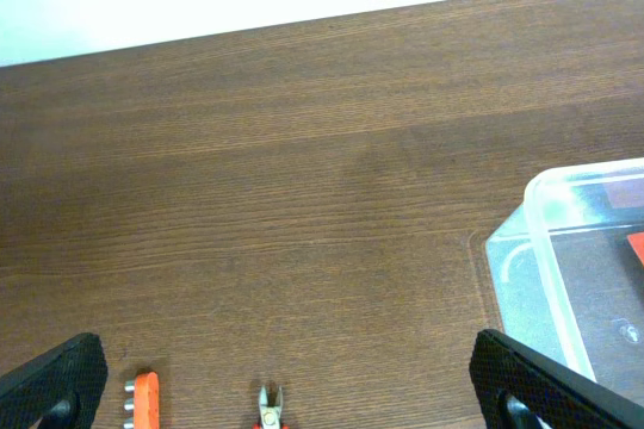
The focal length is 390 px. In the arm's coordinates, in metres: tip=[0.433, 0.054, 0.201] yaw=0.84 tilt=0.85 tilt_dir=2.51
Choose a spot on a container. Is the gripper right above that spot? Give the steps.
Container: pixel (584, 311)
Spot straight below the gripper: (319, 368)
Error right in the picture ~ 0.195 m
Error up in the picture ~ 0.039 m
Picture right, in the arm's axes = (cos(yaw), sin(yaw)) = (cos(0.84), sin(0.84)) = (0.667, 0.745)
Picture up, in the arm's axes = (-sin(yaw), cos(yaw)) = (-0.745, 0.667)
Move = error right * picture right + error up * picture up = 0.195 * (0.667, 0.745) + 0.039 * (-0.745, 0.667) = (0.101, 0.171) m
Goal = tip + move = (0.433, 0.054) + (0.101, 0.171) = (0.534, 0.225) m
Length of the move = sqrt(0.101**2 + 0.171**2) = 0.199 m
Lined up (within 0.02 m)? 0.199 >= 0.02, so no
